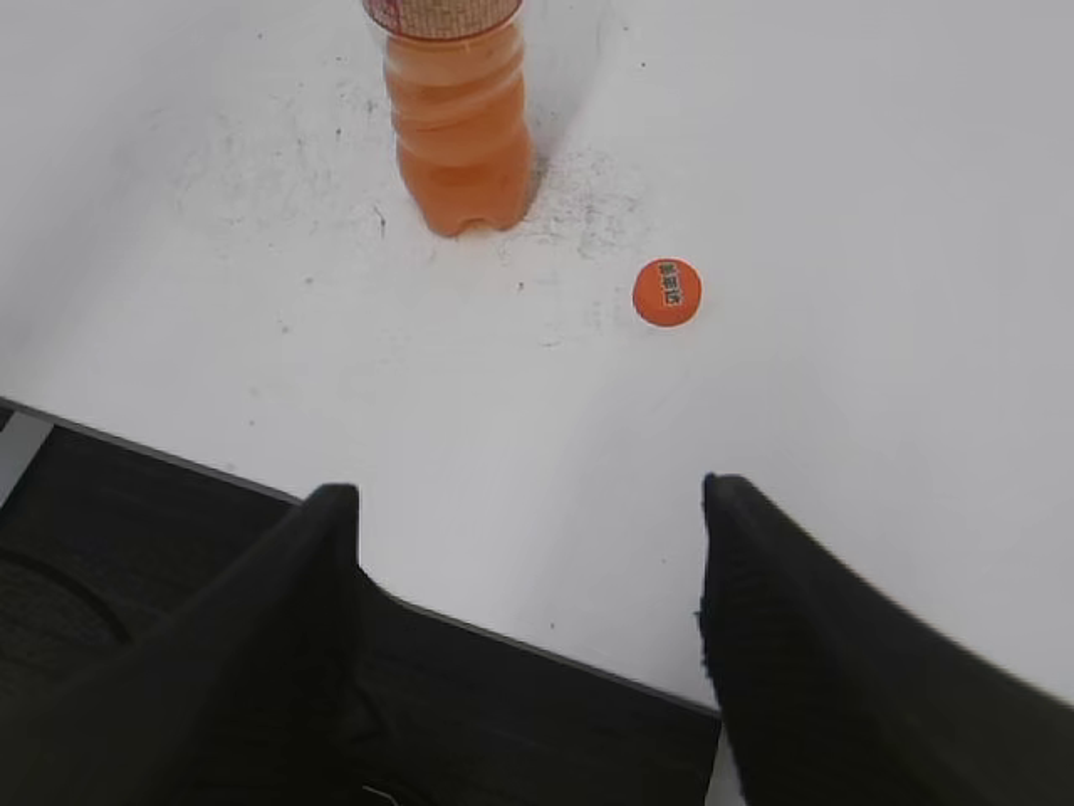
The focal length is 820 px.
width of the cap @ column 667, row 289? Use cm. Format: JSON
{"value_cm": 2.9}

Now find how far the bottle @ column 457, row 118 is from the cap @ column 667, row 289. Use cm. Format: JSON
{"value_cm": 11.1}

